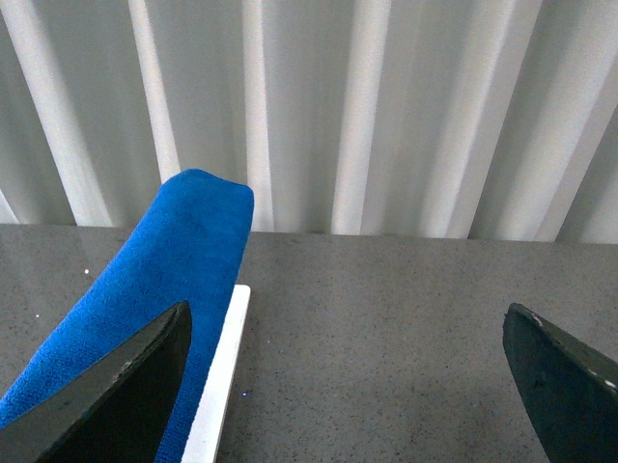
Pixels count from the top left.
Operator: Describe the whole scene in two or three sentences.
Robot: A blue cloth-like item lies over a white object on the left side of a dark grey, speckled surface. A pale grey curtain hangs behind the surface, and two dark gripper fingers reach in from the lower left and lower right. The middle and right of the surface are otherwise bare.
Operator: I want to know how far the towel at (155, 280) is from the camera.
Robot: Approximately 29.9 centimeters.
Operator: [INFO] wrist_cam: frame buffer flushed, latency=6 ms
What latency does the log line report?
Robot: 6 ms
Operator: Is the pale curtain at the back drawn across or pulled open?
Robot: It is drawn across, hanging in vertical folds over the whole background.
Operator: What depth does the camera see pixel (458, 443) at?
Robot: Approximately 36.1 centimeters.
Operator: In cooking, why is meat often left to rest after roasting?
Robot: Resting helps the meat hold on to its juices when it is carved.
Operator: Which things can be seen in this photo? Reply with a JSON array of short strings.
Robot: ["blue cloth", "white object", "dark grey surface", "pale grey curtain", "two dark gripper fingers"]
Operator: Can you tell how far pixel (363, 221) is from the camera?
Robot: Approximately 67.6 centimeters.
